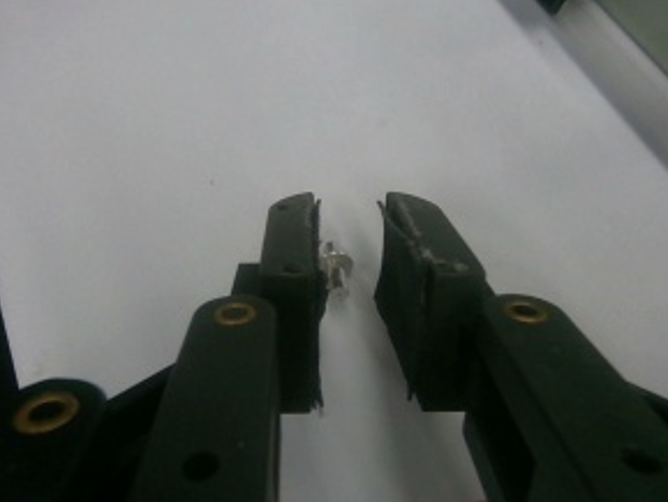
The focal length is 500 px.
the spot at [213, 21] to the spot at [195, 246] depth separation: 23 millimetres.
deeper of the spot at [454, 403] and the spot at [72, 327]: The spot at [72, 327].
the spot at [493, 89] z distance from camera: 137 millimetres.
the spot at [493, 89] distance from the spot at [72, 327]: 130 millimetres.
true distance the spot at [518, 408] to the spot at [454, 403]: 22 millimetres.
